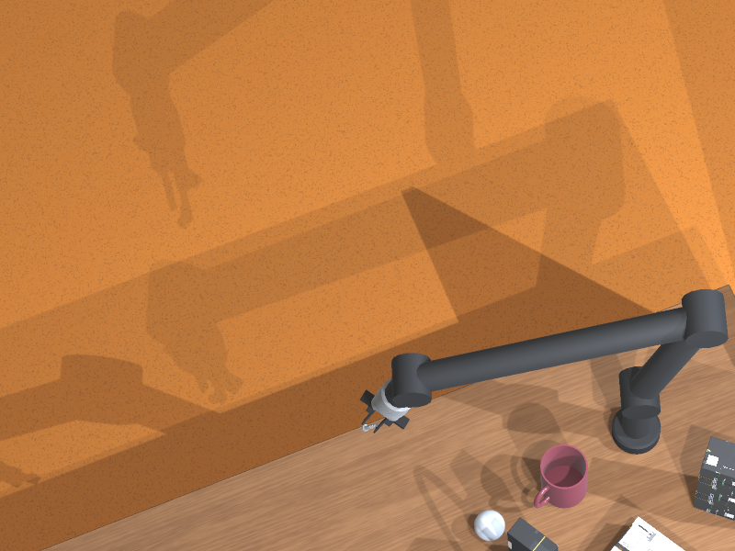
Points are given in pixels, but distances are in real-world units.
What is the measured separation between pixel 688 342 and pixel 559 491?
0.474m

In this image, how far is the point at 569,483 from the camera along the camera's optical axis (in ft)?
11.059

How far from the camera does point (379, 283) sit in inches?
168.52

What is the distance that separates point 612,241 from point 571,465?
3.321ft

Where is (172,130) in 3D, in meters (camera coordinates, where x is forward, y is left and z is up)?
(4.525, 0.491, 0.364)

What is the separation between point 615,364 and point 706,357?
0.174 metres

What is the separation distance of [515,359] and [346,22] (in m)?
1.781

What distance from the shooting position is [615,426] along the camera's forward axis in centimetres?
337.9

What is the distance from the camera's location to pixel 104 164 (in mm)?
4501

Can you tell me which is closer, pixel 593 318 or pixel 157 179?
pixel 593 318

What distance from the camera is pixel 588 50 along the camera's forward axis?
14.794 ft

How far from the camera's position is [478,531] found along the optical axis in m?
3.309

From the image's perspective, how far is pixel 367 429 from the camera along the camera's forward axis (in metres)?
3.372

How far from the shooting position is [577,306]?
4204 mm

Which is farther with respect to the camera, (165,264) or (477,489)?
(165,264)

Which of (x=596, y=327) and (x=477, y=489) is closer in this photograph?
(x=596, y=327)

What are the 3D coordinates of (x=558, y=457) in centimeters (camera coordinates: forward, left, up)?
(334.8, -35.5, -33.9)
